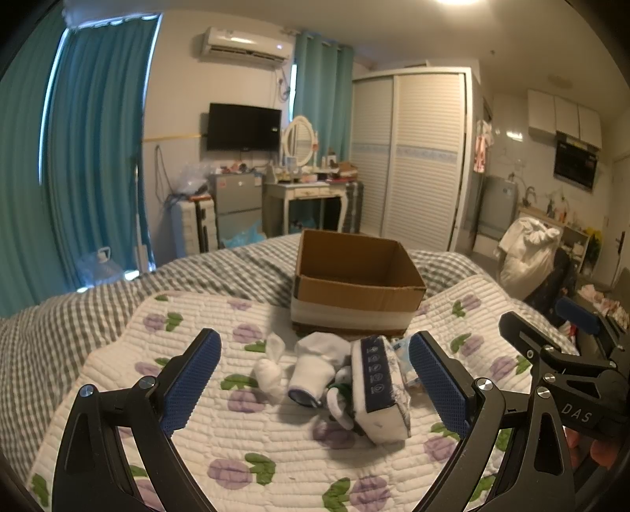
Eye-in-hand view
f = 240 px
Operator: The spot at pixel 452,219 vs the spot at pixel 517,210: is the first one nearer the camera? Yes or no?
Robot: yes
Operator: The spot at pixel 495,162 or the spot at pixel 117,232: which one is nearer the camera?
Robot: the spot at pixel 117,232
Operator: What's the camera's distance to the spot at pixel 428,273? Roughly is fine.
Robot: approx. 0.5 m
Operator: How much more distant from the viewpoint is the spot at pixel 423,177 than the spot at pixel 219,115? Roughly is fine.
Robot: approx. 0.4 m
